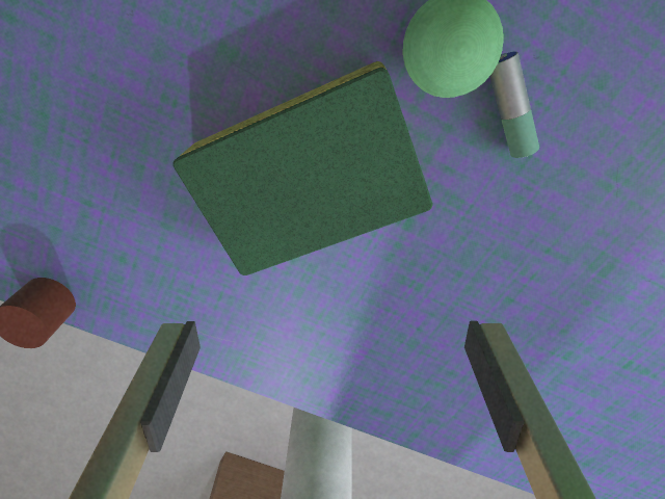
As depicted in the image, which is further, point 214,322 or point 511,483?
point 511,483

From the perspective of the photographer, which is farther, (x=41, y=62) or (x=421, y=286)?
(x=421, y=286)

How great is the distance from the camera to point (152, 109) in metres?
0.228

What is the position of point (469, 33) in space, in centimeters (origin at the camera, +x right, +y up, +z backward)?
(5.4, 8.5, -16.8)

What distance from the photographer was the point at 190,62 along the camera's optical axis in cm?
21.6

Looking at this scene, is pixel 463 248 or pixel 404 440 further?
pixel 404 440

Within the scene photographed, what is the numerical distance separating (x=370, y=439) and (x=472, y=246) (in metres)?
1.546

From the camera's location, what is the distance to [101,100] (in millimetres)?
227

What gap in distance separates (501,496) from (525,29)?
203.4cm

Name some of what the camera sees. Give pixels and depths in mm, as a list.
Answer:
- sponge (308, 172): 209 mm
- ball (452, 46): 170 mm
- cylinder (35, 312): 262 mm
- battery (514, 106): 207 mm

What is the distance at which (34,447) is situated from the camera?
1.726 m

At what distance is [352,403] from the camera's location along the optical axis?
1.098 feet

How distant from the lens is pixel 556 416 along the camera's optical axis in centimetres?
33.3

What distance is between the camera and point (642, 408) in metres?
0.325

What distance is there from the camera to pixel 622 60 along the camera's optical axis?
8.21 inches

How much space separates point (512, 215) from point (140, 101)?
218mm

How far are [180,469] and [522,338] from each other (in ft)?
6.100

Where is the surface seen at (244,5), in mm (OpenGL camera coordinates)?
(-42, 116, -203)
